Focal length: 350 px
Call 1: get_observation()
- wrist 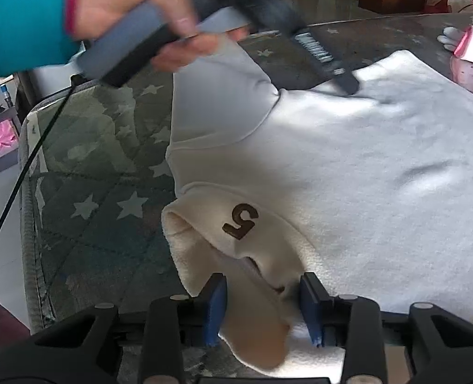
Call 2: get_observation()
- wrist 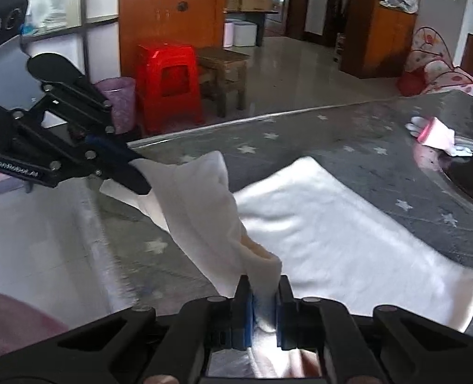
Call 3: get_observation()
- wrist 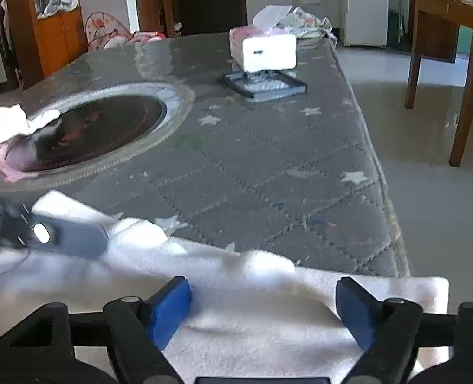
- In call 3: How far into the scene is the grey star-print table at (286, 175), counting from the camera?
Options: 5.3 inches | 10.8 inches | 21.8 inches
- 10.8 inches
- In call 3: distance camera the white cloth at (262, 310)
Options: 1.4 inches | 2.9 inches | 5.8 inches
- 5.8 inches
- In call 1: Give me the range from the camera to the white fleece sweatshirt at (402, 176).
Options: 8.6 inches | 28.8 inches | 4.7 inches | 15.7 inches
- 8.6 inches
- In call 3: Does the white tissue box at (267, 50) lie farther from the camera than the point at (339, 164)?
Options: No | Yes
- Yes
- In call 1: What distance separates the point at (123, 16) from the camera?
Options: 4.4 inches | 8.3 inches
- 8.3 inches
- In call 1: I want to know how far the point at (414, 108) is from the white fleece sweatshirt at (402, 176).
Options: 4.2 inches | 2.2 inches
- 4.2 inches
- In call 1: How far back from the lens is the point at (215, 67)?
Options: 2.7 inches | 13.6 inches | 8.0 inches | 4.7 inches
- 13.6 inches
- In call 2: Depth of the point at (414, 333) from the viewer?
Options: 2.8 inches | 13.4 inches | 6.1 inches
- 2.8 inches
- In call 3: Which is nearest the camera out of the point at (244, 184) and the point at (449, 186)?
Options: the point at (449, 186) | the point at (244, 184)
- the point at (244, 184)
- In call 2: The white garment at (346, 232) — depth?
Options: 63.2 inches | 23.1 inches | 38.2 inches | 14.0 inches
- 14.0 inches
